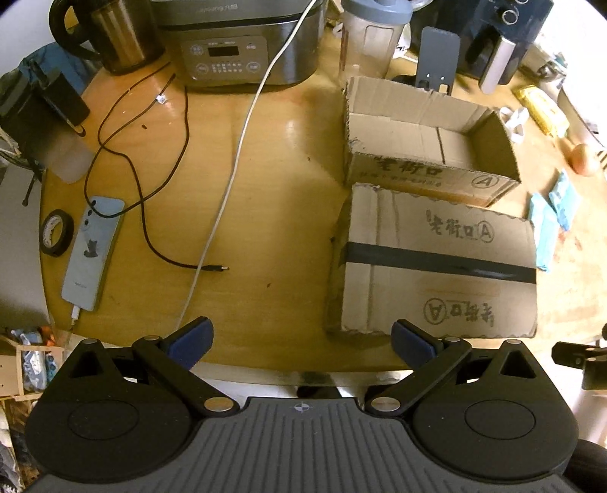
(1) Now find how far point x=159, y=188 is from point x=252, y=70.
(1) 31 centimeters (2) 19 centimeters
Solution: (2)
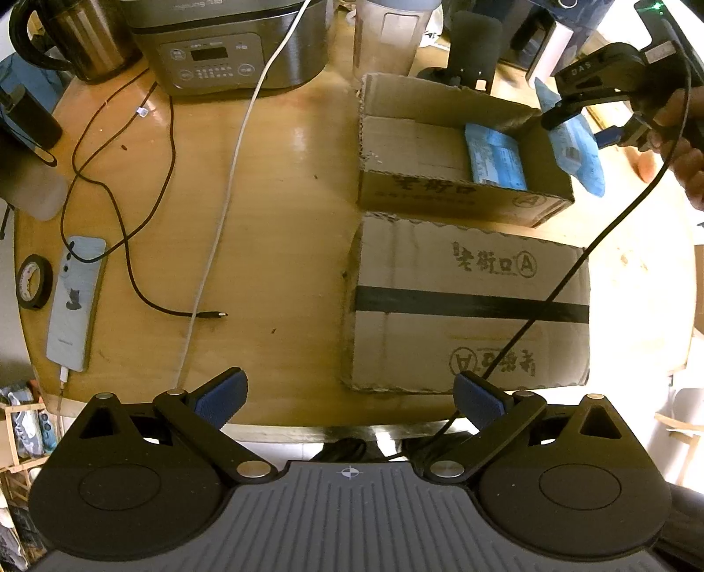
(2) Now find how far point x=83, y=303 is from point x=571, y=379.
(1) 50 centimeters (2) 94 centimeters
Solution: (1)
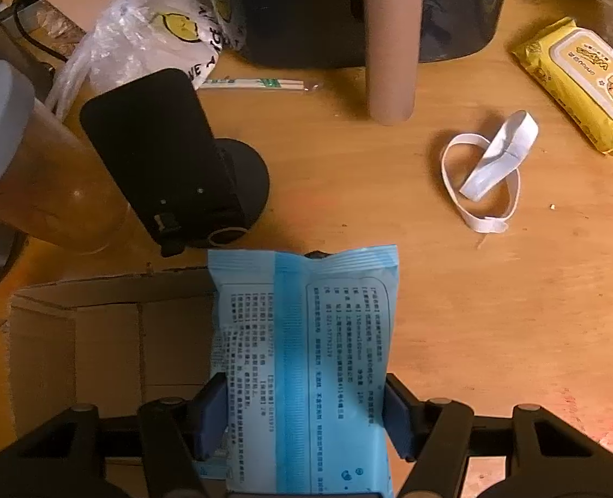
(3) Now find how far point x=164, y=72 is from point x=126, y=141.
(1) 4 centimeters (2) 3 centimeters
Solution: (1)
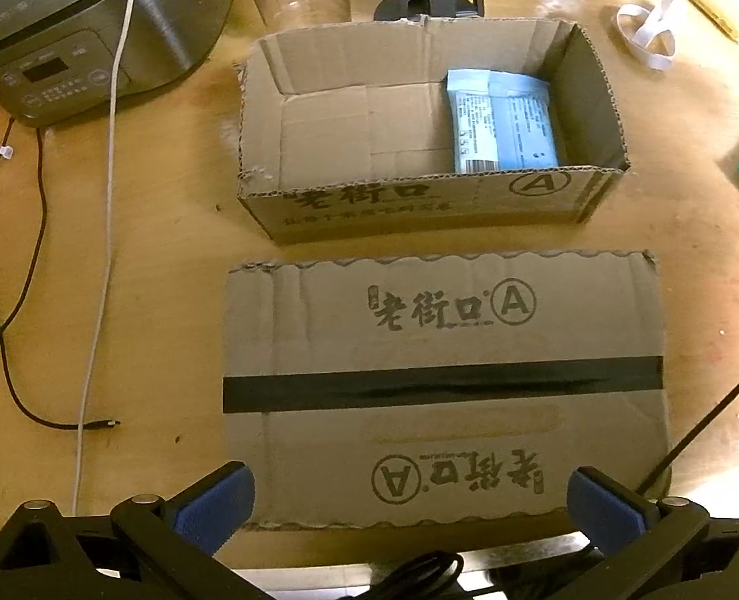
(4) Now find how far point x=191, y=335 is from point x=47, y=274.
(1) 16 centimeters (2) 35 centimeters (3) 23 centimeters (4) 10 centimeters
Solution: (1)
